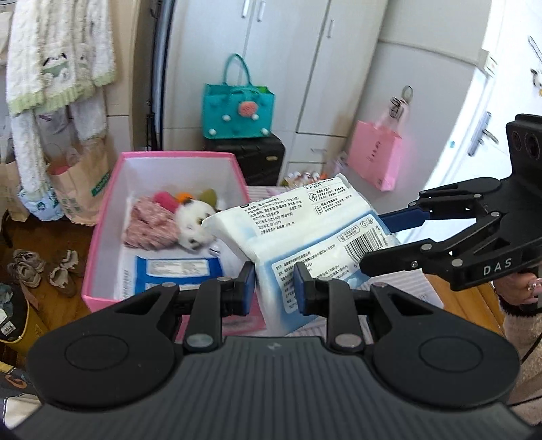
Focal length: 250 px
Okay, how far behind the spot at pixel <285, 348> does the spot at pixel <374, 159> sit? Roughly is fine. Approximately 1073 millimeters
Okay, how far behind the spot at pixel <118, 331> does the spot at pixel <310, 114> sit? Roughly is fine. Approximately 1221 millimeters
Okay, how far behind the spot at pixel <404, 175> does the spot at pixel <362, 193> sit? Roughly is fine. Approximately 289 millimeters
